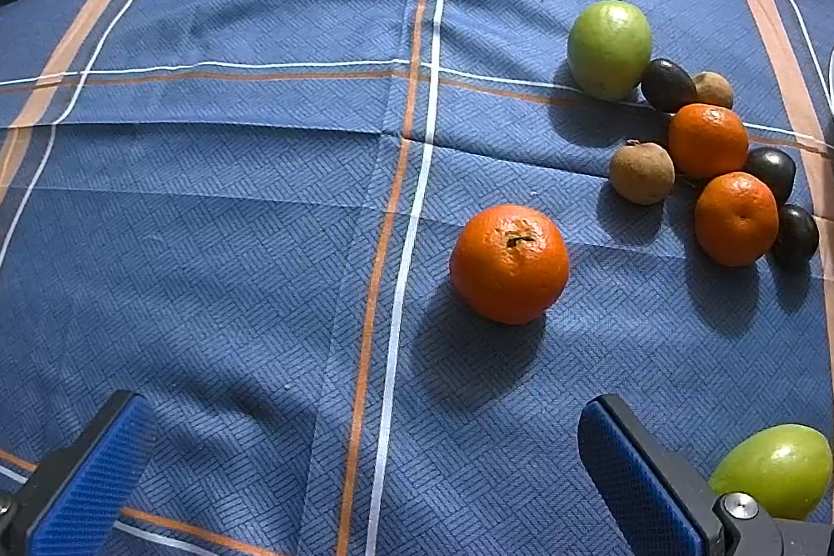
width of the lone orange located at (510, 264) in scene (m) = 0.039
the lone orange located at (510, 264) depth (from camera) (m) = 0.155
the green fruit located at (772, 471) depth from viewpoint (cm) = 11.3
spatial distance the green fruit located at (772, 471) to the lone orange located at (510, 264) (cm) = 11.8
